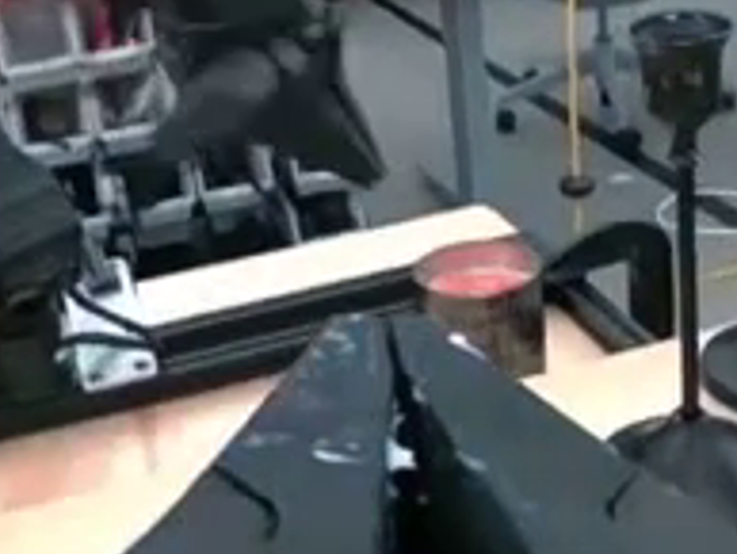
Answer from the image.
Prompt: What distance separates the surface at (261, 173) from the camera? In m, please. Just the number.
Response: 2.574

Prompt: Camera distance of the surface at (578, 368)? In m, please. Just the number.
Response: 0.532

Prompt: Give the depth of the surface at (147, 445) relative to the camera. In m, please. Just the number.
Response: 0.778

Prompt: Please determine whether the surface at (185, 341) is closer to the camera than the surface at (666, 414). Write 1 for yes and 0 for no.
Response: 0

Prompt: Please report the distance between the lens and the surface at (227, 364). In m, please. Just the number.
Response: 0.825

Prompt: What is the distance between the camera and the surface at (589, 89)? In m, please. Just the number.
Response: 3.604

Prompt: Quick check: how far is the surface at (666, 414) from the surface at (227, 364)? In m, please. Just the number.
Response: 0.390

